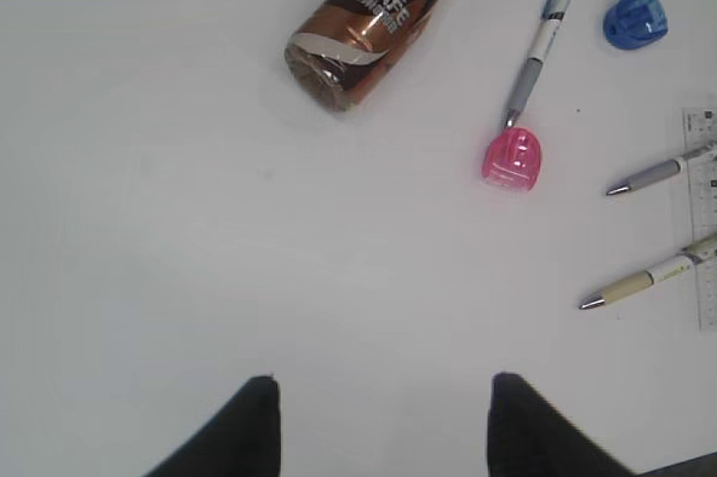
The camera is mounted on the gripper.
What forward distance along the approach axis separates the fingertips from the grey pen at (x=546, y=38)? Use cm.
Around 34.9 centimetres to go.
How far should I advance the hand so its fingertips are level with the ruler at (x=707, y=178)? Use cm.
Roughly 33.2 centimetres ahead of the tips.
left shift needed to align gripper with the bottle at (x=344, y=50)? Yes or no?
Yes
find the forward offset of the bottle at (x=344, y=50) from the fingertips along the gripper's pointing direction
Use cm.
That'd be 27.5 centimetres.
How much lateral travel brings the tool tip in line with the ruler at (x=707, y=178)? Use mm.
Just about 240 millimetres right.
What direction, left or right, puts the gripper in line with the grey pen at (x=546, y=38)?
I'm going with right.
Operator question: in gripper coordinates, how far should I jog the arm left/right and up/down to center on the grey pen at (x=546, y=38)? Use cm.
Move 11.7 centimetres right and 6.8 centimetres up.
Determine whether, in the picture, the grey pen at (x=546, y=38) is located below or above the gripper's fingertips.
In the picture, the grey pen at (x=546, y=38) is above the gripper's fingertips.
